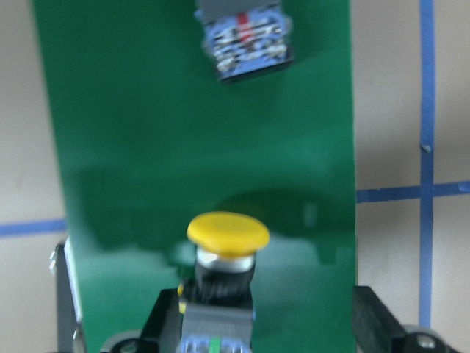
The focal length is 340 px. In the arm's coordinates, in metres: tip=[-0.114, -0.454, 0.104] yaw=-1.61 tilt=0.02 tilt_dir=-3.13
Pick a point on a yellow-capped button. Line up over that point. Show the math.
Yellow-capped button: at (229, 234)
Spot straight below the gripper: (258, 266)
Offset right in the picture ≈ -0.016 m
Offset up in the picture ≈ 0.025 m
Picture right, in the arm's axes = (cos(yaw), sin(yaw)) = (cos(-1.61), sin(-1.61)) = (-0.039, -0.999)
Picture up, in the arm's axes = (-sin(yaw), cos(yaw)) = (0.999, -0.039)
Move = offset right × picture right + offset up × picture up = -0.016 × (-0.039, -0.999) + 0.025 × (0.999, -0.039) = (0.026, 0.015) m
Target = tip + move = (-0.114, -0.454) + (0.026, 0.015) = (-0.088, -0.439) m
Distance to move = √(0.026² + 0.015²) = 0.030 m
Lined up before moving (within 0.02 m)? 0.030 ≥ 0.02, so no
